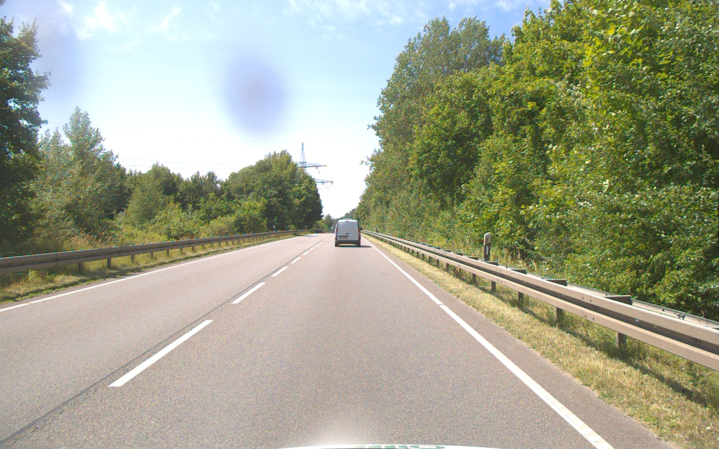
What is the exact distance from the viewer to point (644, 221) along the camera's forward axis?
9304 mm

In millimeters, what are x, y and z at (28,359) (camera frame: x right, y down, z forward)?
(-3735, 1468, 6701)

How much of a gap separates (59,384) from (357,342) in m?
3.54

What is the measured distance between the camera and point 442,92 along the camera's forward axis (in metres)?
43.5

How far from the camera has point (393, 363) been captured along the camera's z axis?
6703 mm

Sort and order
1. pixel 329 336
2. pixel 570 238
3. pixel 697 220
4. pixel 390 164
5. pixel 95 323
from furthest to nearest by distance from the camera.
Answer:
1. pixel 390 164
2. pixel 570 238
3. pixel 95 323
4. pixel 329 336
5. pixel 697 220

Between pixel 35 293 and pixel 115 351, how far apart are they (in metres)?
6.78

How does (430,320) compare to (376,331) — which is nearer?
(376,331)

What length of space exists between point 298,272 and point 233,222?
1349 inches

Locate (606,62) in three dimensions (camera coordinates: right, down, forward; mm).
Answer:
(3955, -2475, 9905)

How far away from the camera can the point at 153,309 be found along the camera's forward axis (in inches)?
423

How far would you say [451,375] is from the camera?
6.16 metres

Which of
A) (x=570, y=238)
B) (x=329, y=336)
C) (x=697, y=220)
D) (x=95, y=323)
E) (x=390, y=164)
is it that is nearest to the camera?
(x=697, y=220)

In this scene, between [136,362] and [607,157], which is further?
[607,157]

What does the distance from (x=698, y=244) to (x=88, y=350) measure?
300 inches

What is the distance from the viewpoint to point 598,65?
32.2ft

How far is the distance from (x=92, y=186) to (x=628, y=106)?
24667 millimetres

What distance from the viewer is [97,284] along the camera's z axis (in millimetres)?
14867

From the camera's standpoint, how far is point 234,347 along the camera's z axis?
7459 mm

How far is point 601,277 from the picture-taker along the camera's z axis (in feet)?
34.9

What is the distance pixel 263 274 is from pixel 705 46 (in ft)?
43.2

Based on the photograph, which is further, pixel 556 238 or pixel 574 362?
pixel 556 238

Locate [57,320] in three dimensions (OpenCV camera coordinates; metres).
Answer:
(-4.80, 1.48, 9.44)
